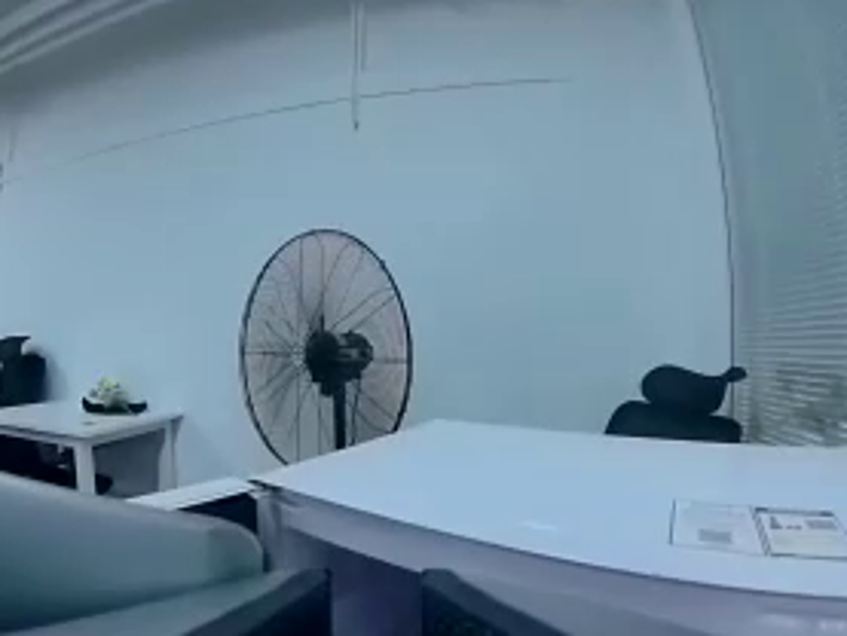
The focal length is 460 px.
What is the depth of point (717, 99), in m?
1.29
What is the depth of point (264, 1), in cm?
200.8
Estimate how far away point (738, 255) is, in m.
1.26
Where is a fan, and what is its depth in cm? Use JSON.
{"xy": [328, 340], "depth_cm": 141.0}
